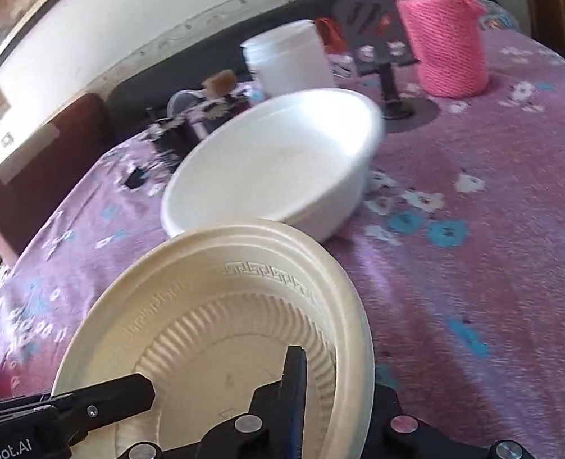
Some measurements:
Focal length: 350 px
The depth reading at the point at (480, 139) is 23.5 centimeters.
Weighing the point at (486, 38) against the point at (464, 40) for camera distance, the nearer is the point at (464, 40).
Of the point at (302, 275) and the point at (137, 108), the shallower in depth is the point at (302, 275).
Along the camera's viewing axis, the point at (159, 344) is 16.3 centimeters out.
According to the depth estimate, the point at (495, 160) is 21.1 centimeters from the camera.
